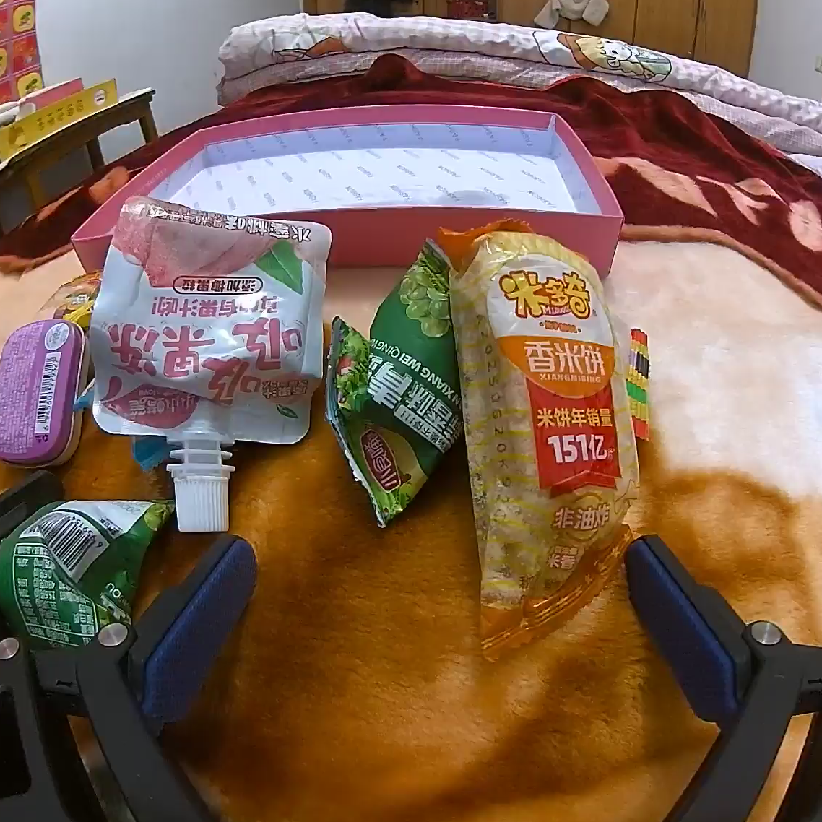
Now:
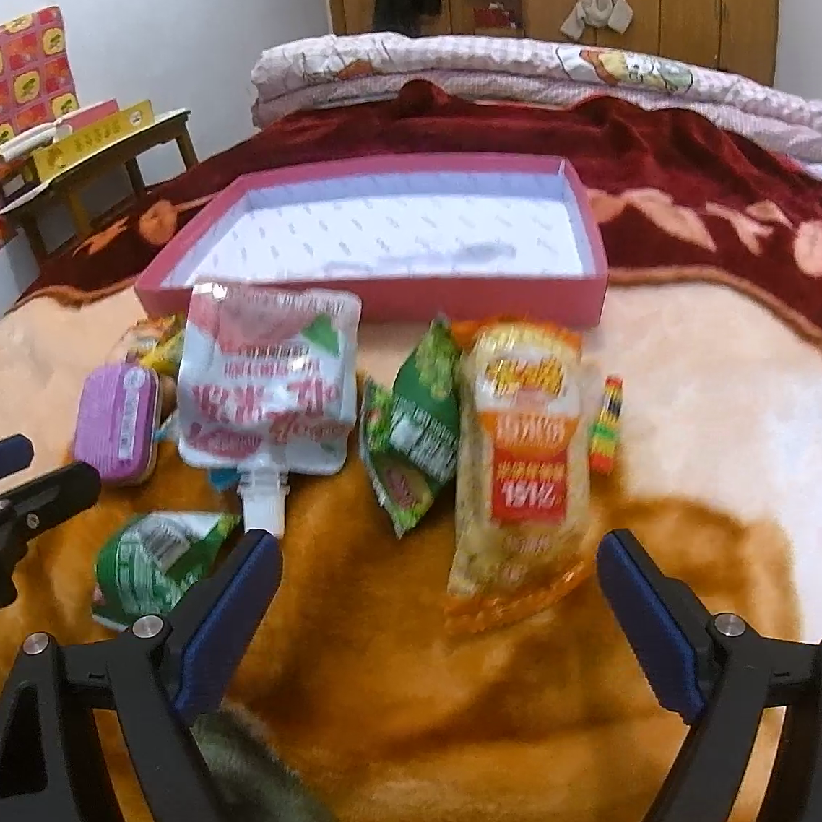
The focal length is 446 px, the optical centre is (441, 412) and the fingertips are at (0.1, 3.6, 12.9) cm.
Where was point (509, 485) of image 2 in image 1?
[555, 435]
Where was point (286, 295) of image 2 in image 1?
[237, 218]
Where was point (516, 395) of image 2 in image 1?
[542, 315]
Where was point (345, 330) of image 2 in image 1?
[311, 262]
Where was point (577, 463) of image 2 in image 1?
[622, 409]
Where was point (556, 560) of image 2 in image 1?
[611, 537]
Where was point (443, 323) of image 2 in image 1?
[432, 250]
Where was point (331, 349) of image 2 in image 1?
[293, 284]
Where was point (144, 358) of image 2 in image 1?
[72, 313]
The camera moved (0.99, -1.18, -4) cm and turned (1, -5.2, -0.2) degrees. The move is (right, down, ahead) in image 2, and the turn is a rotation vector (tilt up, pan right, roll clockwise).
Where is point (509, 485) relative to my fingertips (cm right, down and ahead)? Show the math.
In image 1: (555, 435)
Lens distortion: small
Without the rotation = (555, 435) rotated by (-1, 5.2, 0.2) degrees = (599, 444)
Shift in x = 599 - 509 = 90 px
Pixels from centre = 599 - 441 = 158 px
Depth = (focal length * move right - pixels from centre * move ahead) / shift = (446 * 0.99 - 158 * (-4)) / 90 = (441.54 - (-632)) / 90 = 1073.54 / 90 = 11.9 cm
Right of the camera = (x - centre x) * depth / focal length = (509 - 441) * 11.9 / 446 = 1.8 cm
Down from the camera = (y - centre y) * depth / focal length = (485 - 412) * 11.9 / 446 = 1.9 cm
Offset = (right, down, depth) - fingertips = (1.8, 1.9, 11.9) - (0.1, 3.6, 12.9) = (1.7, -1.7, -1.0) cm
Between the fingers? no
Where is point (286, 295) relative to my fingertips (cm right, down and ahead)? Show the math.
In image 1: (237, 218)
Lens distortion: too large to triangulate
Depth: about 16.1 cm
Right of the camera: about -6.0 cm
Down from the camera: about -4.6 cm
Offset = (right, down, depth) - fingertips = (-6.0, -4.6, 16.1) - (0.1, 3.6, 12.9) = (-6.1, -8.2, 3.2) cm
Between the fingers? no
